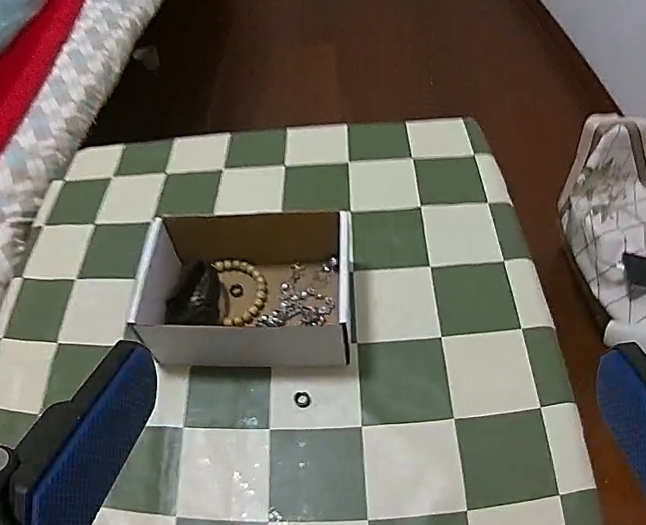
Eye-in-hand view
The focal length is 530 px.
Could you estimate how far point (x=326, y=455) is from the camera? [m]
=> Roughly 0.417 m.
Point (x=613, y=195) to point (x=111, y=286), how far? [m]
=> Roughly 0.833 m.
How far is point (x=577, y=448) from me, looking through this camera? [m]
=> Roughly 0.392 m.
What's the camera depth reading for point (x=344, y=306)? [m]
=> Roughly 0.416 m.
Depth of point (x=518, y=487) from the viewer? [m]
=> Roughly 0.380 m.
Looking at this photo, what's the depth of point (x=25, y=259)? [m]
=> Roughly 0.570 m.
